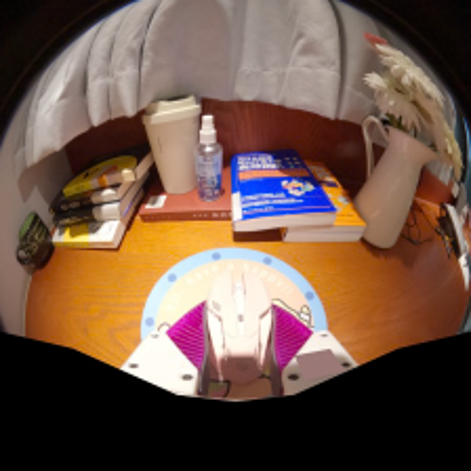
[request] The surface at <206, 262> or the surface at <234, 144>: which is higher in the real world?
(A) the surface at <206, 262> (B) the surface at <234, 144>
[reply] B
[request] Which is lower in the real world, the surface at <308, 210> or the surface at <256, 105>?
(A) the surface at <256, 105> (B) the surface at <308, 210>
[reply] B
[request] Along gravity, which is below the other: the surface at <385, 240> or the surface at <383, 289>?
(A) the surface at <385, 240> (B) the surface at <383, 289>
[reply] B
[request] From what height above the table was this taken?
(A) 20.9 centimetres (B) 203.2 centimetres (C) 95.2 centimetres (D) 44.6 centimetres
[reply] A
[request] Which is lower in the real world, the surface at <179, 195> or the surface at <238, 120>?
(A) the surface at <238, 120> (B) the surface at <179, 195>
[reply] B
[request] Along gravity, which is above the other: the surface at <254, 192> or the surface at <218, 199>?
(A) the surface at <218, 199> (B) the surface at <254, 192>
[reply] B
